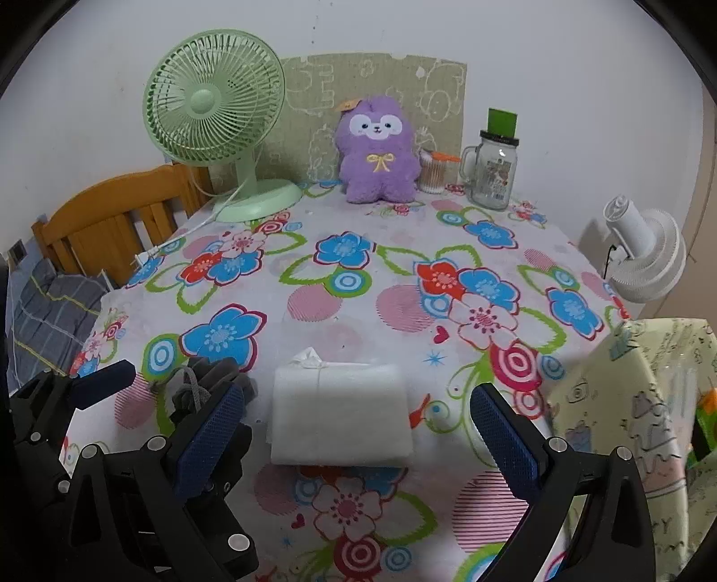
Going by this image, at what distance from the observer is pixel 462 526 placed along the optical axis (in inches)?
4.62

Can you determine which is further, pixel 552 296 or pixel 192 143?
pixel 192 143

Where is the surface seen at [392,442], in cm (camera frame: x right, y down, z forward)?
(2.1, 8.0, 14.7)

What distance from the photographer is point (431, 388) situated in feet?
0.633

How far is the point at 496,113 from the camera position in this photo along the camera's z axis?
1.091 feet

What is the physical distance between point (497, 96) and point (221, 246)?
605 millimetres

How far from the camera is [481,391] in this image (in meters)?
0.104

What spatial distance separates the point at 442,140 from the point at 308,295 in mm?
459

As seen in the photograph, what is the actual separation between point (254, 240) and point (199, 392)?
0.873 feet

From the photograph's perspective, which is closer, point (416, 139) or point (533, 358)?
point (533, 358)

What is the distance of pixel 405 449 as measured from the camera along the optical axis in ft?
0.474

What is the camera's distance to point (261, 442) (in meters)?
0.164

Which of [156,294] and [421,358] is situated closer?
[421,358]

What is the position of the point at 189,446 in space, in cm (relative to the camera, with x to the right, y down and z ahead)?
(-5.2, 4.3, 6.7)

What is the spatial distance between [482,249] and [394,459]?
291 mm

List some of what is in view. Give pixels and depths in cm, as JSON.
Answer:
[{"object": "white folded cloth", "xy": [341, 414], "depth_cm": 15.6}]

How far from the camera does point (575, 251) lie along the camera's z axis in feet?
1.131

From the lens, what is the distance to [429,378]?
200 mm
